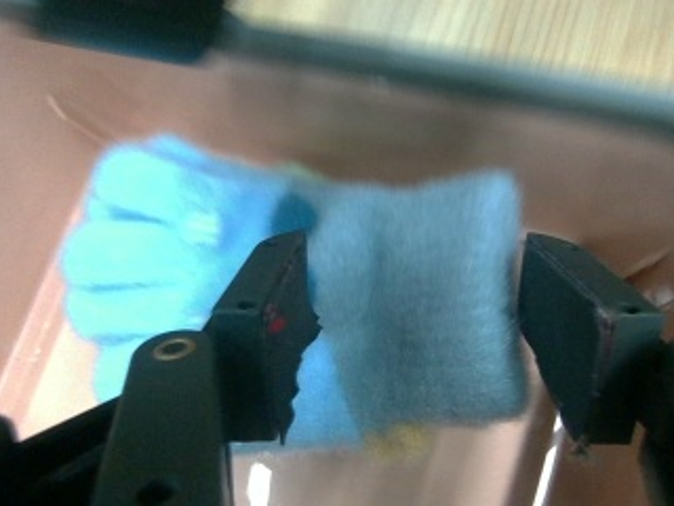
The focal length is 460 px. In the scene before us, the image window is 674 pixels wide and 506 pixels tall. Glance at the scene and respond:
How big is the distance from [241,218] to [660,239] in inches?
4.50

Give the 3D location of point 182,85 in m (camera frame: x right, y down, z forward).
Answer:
(-0.054, -0.059, 0.166)

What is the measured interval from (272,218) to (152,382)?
0.231 feet

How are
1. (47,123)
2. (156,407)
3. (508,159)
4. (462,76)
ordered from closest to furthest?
(156,407), (462,76), (508,159), (47,123)

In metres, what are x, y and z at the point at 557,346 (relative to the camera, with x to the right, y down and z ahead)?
(0.041, 0.017, 0.081)

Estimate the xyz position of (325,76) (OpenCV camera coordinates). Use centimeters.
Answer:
(-0.3, -4.7, 12.1)

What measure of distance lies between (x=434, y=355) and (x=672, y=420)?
54 mm

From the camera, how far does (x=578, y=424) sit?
0.075 m

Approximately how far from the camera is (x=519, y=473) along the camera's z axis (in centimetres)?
15.0

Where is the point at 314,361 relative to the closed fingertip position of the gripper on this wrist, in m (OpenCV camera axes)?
(-0.024, 0.019, 0.002)

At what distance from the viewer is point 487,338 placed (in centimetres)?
9.6

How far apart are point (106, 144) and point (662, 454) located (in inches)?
9.62

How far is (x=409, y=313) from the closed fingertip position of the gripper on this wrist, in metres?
0.007

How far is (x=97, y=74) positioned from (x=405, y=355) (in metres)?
0.164

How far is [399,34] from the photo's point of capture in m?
0.203

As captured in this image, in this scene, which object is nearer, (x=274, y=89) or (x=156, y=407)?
(x=156, y=407)

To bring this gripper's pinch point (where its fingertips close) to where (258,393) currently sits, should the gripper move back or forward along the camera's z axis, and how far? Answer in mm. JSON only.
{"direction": "back", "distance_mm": 37}

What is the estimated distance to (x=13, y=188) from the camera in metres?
0.206

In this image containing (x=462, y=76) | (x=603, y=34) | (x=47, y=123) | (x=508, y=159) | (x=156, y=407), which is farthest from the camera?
(x=47, y=123)

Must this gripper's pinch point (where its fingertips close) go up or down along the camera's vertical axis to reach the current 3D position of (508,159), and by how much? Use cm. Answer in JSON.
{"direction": "up", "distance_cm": 3.5}

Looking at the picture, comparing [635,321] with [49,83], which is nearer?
[635,321]

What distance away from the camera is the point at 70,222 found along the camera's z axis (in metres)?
0.230

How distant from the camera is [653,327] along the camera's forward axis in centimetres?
6.6

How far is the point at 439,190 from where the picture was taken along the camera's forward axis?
114mm

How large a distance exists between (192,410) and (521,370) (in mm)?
66

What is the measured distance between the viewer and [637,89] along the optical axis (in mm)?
93

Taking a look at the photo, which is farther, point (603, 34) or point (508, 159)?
point (603, 34)
